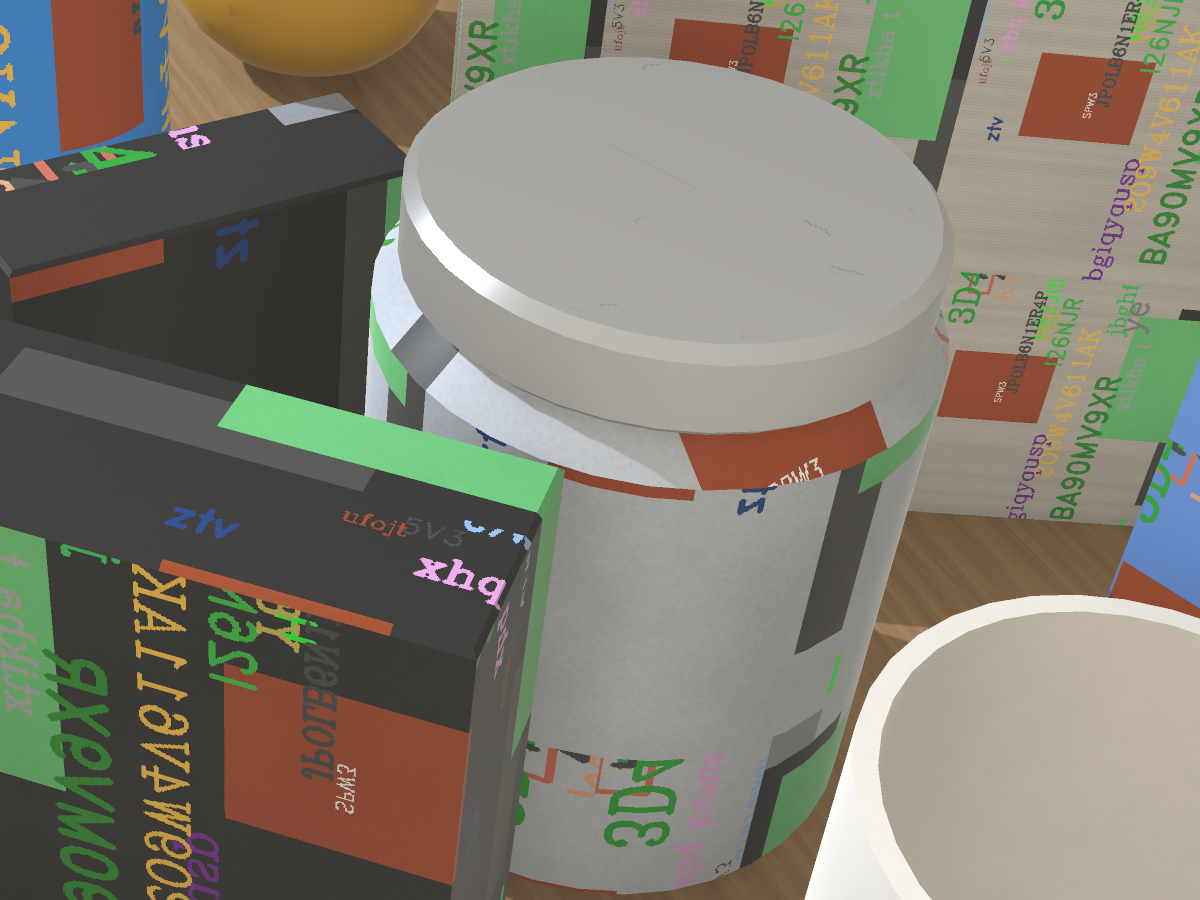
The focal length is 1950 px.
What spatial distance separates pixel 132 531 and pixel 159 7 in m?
0.18

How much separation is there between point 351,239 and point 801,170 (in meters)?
0.08

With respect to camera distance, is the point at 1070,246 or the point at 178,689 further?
the point at 1070,246

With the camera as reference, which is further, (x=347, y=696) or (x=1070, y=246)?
(x=1070, y=246)

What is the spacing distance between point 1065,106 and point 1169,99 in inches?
0.72

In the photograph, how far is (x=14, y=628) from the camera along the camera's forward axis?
245 millimetres

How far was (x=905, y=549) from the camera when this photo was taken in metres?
0.39

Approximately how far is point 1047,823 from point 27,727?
0.454 feet

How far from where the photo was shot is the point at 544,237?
10.35 inches

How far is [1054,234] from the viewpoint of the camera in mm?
359

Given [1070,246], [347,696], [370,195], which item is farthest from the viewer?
[1070,246]

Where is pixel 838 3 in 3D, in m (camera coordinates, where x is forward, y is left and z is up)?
(0.328, -0.040, 0.075)

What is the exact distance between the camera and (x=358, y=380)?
35.0 centimetres

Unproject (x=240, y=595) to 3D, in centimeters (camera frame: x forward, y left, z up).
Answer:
(23.0, 4.2, -1.7)

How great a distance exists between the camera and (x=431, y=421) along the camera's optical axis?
0.27m

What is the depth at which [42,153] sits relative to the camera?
373 millimetres

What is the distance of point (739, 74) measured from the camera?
1.001 ft

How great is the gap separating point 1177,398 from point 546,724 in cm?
16.4

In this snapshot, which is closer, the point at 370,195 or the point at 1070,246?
the point at 370,195

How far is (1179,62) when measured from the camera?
1.107 feet

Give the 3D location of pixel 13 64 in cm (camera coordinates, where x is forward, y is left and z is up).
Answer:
(35.9, 10.8, 7.1)

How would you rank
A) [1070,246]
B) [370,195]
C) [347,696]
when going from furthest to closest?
[1070,246] > [370,195] > [347,696]

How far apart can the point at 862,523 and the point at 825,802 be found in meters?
0.08
